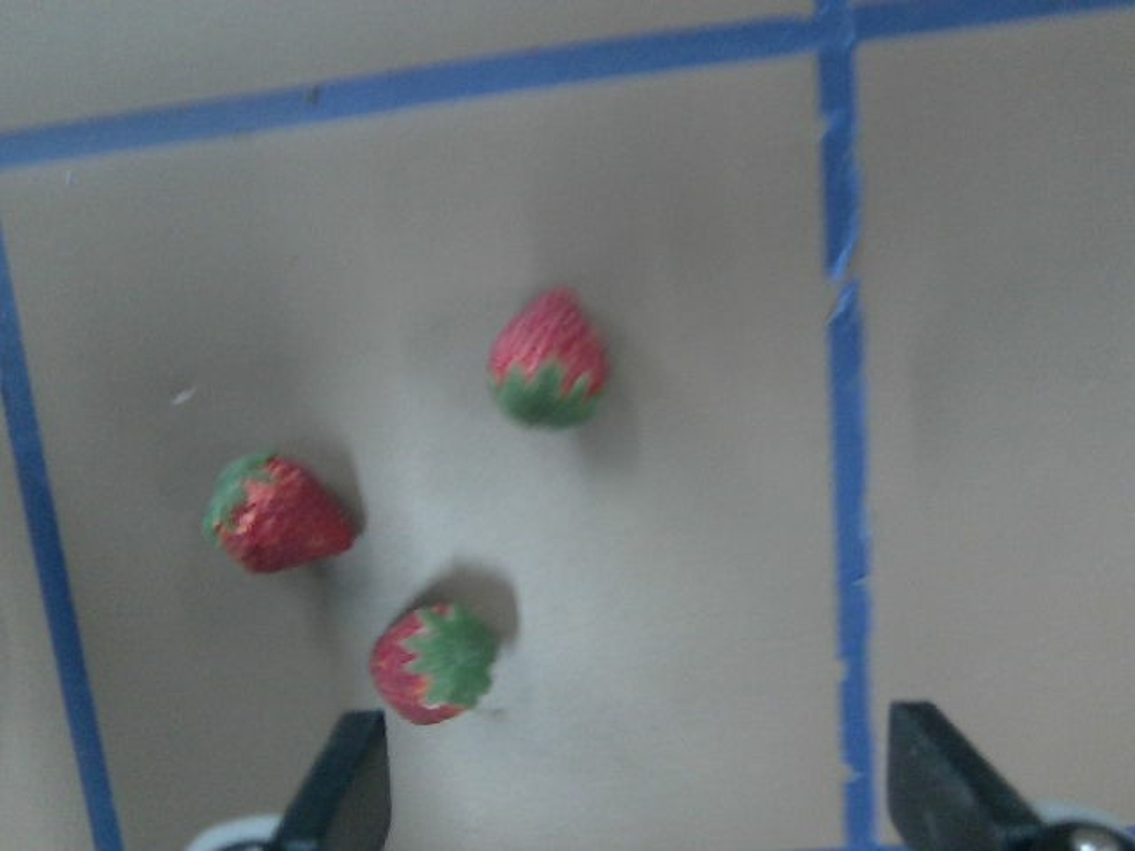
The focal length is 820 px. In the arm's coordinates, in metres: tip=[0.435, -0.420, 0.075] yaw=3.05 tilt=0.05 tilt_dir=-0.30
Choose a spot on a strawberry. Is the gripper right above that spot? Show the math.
Strawberry: at (273, 518)
Spot straight below the gripper: (629, 600)
Error right in the image ~ -0.092 m
Error up in the image ~ 0.031 m
Image right, in the arm's axes = (cos(yaw), sin(yaw)) = (cos(3.05), sin(3.05)) = (-0.996, 0.091)
Image up, in the arm's axes = (-sin(yaw), cos(yaw)) = (-0.091, -0.996)
Move = error right * image right + error up * image up = -0.092 * (-0.996, 0.091) + 0.031 * (-0.091, -0.996) = (0.089, -0.039) m
Target = tip + move = (0.435, -0.420) + (0.089, -0.039) = (0.524, -0.459) m
Distance to move = sqrt(0.089**2 + (-0.039)**2) = 0.097 m
Lined up (within 0.02 m)? 0.097 >= 0.02, so no
